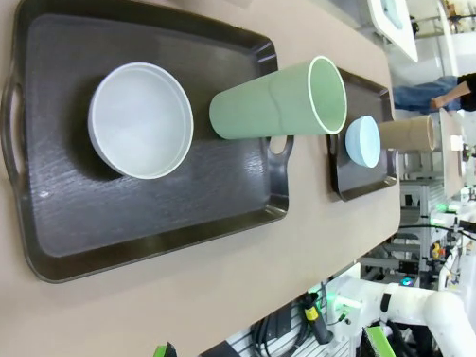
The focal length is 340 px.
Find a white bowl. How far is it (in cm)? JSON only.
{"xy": [139, 116], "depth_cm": 34.9}
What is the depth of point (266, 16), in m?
0.551
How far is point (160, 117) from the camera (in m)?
0.361
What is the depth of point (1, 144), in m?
0.250
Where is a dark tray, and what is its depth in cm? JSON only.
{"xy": [91, 220], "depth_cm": 33.5}
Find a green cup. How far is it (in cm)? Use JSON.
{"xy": [301, 98], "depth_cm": 32.8}
